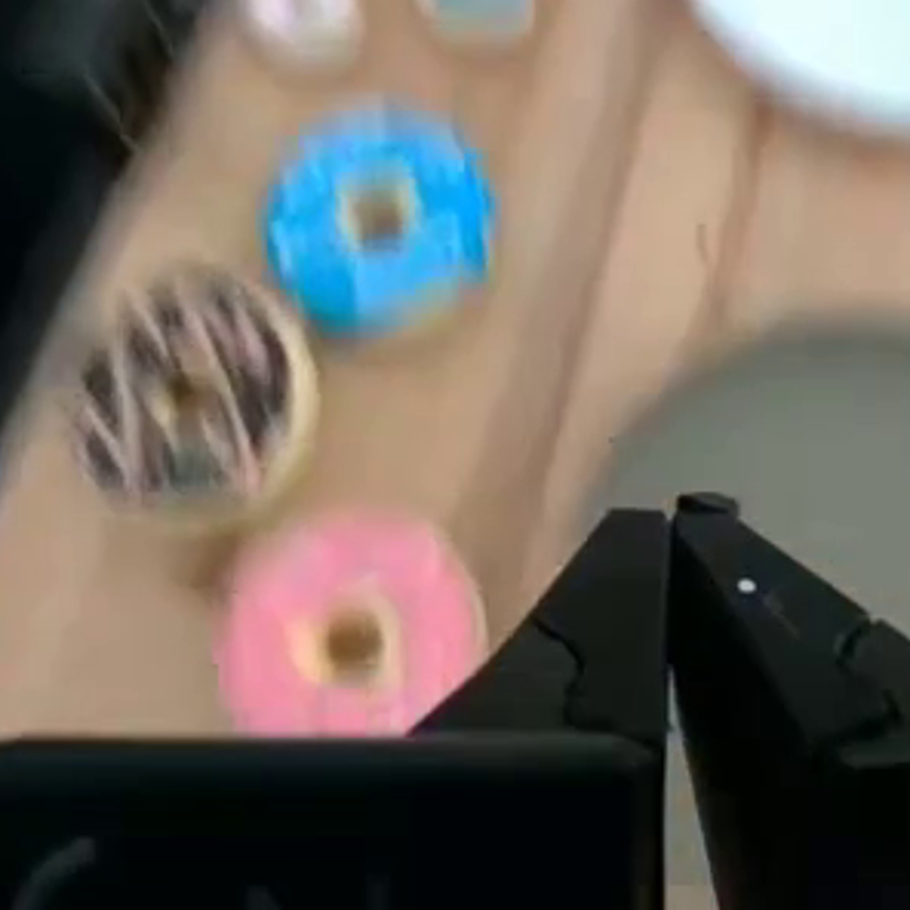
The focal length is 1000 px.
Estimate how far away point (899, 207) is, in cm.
36.8
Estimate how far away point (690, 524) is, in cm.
9.4
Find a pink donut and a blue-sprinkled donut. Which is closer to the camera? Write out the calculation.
Pink donut: pixel (355, 637), depth ≈ 29.6 cm
Blue-sprinkled donut: pixel (382, 201), depth ≈ 34.0 cm
Comparison: 29.6 < 34.0
Answer: pink donut
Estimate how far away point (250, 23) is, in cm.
38.5
